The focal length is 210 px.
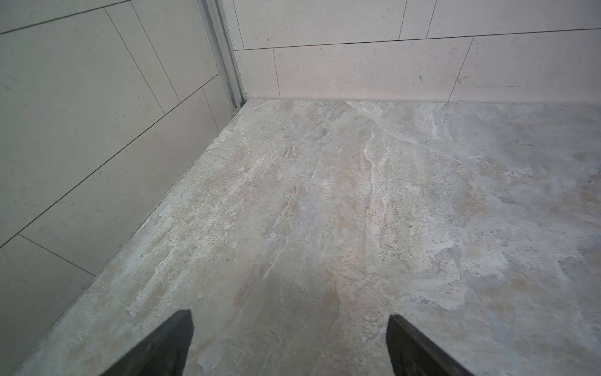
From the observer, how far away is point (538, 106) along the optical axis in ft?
0.959

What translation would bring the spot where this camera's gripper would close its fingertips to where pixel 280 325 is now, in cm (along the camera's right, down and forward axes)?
(-0.6, 3.8, 6.7)

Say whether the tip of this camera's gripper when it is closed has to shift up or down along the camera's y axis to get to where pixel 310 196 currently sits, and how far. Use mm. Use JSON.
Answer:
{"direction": "up", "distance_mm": 55}

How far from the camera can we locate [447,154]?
0.256 metres

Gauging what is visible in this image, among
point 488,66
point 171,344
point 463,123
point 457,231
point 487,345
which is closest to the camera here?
point 171,344

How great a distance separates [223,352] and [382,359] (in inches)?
4.39

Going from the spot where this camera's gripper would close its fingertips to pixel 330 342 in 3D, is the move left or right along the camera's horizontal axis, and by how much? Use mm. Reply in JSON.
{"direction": "right", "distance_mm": 30}

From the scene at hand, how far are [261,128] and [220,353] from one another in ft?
0.963

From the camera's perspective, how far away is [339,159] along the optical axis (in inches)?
10.83

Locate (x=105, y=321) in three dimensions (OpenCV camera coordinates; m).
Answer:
(-0.158, 0.096, 0.180)

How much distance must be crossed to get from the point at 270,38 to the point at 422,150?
0.317 meters

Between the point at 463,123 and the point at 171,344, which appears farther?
the point at 463,123

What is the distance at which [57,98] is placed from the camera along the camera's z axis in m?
0.211

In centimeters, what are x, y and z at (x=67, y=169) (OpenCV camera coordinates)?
(-23.9, -3.3, 22.5)

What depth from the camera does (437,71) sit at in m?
0.337

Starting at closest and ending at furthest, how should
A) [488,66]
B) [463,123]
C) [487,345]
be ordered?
[487,345] → [463,123] → [488,66]

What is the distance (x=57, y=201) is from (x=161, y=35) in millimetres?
243

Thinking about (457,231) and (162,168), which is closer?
(457,231)

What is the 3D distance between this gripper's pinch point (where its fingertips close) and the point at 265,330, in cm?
7.9

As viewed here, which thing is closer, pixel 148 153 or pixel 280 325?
pixel 280 325

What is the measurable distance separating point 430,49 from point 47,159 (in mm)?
505

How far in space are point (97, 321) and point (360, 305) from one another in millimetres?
222

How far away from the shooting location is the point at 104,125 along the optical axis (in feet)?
0.825

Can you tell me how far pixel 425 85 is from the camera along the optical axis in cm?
35.4

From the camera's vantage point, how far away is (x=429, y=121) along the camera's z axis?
0.303 m

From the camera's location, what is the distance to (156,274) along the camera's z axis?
0.202 m

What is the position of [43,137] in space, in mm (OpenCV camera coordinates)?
(-242, -59, 205)
